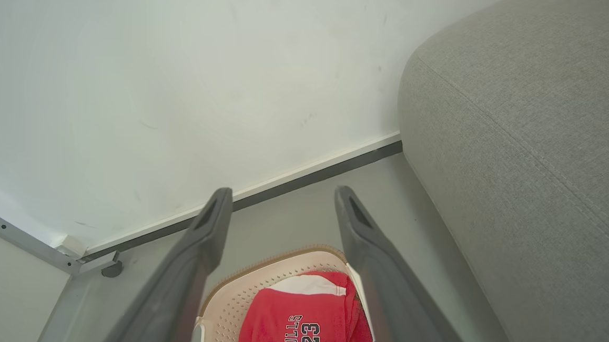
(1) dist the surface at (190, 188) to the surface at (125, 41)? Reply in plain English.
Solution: I get 16in.
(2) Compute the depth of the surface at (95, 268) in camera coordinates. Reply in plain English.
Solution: Estimated at 31in.
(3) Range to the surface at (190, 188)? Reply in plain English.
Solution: It's roughly 29in from the lens.
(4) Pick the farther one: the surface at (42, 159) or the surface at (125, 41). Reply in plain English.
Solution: The surface at (42, 159) is the farther one.
